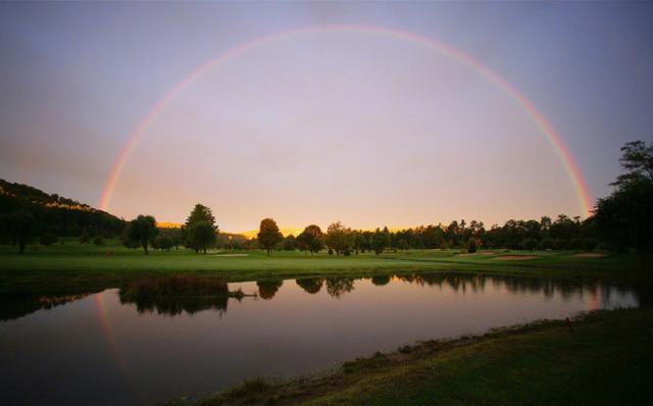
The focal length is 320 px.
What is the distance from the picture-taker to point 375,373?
12.8 metres

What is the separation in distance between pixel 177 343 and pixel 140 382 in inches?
205

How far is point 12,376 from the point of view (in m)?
13.3

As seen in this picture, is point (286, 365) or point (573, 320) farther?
point (573, 320)

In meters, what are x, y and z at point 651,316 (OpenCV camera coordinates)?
(19.58, 6.85, 19.38)

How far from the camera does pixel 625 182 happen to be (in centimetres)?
5850

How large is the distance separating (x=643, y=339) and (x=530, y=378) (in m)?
8.53

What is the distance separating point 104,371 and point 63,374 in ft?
4.94

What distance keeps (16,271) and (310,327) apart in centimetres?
3944

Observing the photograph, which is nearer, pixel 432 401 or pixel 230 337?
pixel 432 401

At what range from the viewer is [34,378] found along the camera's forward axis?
13219 millimetres

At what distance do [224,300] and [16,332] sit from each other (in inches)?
582

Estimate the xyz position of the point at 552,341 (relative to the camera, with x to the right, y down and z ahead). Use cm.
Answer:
(1051, 643, 1496)

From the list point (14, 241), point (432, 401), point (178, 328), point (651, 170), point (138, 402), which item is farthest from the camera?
point (14, 241)

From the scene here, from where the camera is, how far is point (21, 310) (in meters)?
25.1

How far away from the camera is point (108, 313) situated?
2505 centimetres

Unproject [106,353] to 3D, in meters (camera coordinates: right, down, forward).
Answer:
(-11.30, 7.74, 16.53)

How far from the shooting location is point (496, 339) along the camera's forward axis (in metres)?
17.2

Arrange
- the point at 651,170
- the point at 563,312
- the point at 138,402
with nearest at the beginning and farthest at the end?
the point at 138,402 → the point at 563,312 → the point at 651,170

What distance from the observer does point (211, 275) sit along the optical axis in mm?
41906

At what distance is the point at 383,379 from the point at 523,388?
435 cm

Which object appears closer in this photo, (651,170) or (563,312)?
(563,312)

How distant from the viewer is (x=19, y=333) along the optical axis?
19.6 meters
